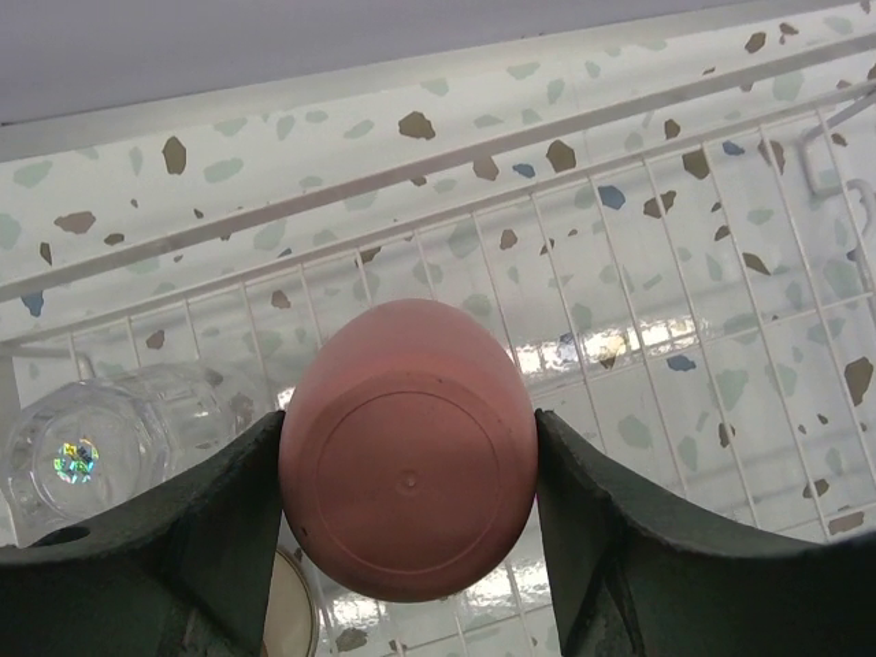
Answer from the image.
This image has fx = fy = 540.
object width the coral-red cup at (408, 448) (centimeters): 5.4
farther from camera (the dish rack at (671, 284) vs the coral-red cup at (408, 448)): dish rack
